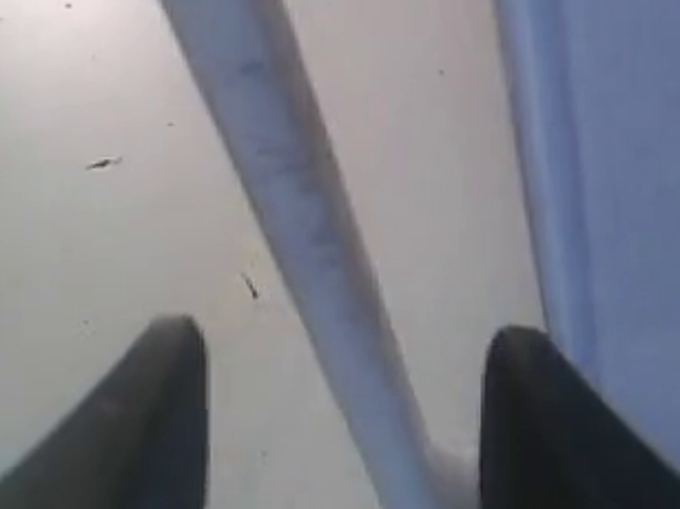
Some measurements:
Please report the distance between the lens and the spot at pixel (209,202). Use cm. 35.7
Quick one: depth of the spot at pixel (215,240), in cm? 34.5
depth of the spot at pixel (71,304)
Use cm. 34.4
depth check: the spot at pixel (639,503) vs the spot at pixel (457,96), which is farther spot at pixel (457,96)
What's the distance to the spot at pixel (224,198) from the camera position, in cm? 35.6
